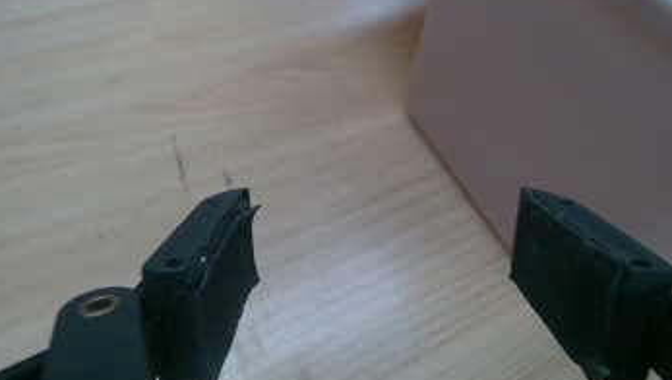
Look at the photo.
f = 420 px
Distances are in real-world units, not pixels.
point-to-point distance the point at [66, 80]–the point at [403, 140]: 19.4 cm.
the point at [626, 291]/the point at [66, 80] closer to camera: The point at [626, 291].
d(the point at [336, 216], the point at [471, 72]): 9.1 cm.
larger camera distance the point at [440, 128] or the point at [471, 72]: The point at [440, 128].
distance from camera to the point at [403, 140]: 23.6 cm.
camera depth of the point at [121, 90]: 23.8 cm.
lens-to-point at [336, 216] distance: 20.8 cm.
